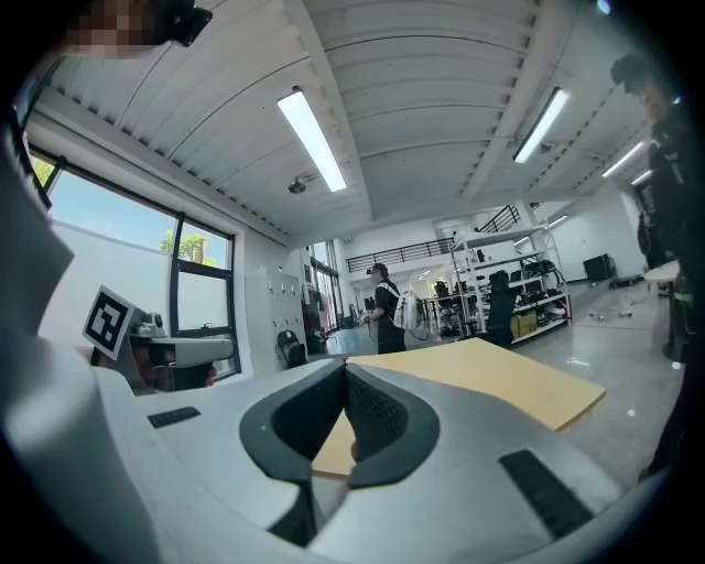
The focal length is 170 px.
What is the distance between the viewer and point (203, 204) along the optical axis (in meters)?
1.629

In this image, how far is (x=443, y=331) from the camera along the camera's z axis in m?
2.922

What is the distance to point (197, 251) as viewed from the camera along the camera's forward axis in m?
1.847

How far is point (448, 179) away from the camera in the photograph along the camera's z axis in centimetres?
219.8

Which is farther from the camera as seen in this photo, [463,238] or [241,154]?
[463,238]

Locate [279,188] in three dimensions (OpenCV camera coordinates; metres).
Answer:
(-0.969, -1.280, 2.024)

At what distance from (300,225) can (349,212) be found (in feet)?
3.269

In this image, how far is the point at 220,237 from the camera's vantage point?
224.4 cm

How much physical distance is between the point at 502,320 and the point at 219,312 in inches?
145.55

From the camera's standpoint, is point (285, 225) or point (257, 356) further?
point (285, 225)

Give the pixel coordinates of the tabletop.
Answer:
(496, 381)

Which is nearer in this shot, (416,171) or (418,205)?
(416,171)

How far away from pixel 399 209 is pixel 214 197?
2.969m

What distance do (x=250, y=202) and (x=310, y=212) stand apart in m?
0.981

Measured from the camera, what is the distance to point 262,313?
205.5 centimetres

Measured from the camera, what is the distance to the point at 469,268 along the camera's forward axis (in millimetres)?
2251

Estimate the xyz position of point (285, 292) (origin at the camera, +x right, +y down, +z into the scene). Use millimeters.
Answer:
(-981, 161, 2466)

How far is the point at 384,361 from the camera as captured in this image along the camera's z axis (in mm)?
1044
